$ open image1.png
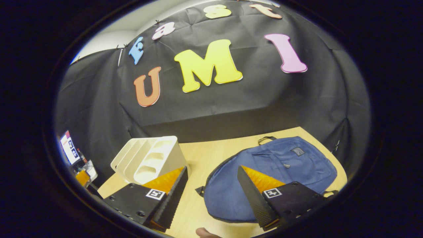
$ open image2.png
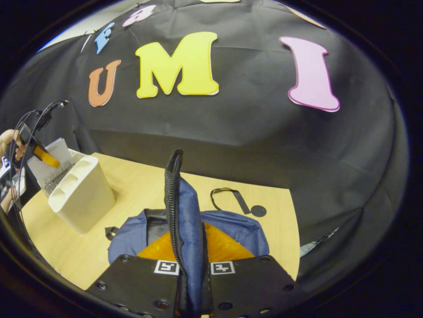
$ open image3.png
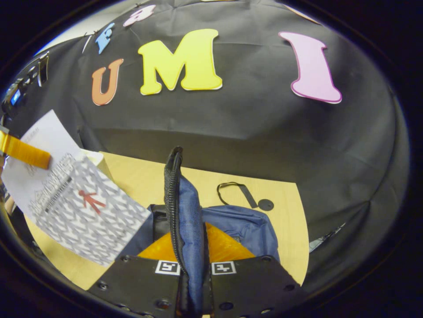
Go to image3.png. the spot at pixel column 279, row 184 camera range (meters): 0.516
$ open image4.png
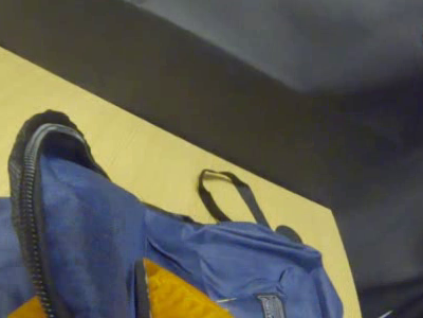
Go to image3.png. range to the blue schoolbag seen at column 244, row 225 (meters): 0.290
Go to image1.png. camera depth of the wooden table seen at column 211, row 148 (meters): 0.552
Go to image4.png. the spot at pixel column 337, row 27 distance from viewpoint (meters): 0.447
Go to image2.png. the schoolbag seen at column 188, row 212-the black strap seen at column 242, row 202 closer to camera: schoolbag
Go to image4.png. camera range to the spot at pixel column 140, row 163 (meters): 0.469
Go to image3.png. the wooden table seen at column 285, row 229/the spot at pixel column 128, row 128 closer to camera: wooden table seen at column 285, row 229
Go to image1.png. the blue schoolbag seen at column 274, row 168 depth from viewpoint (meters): 0.237
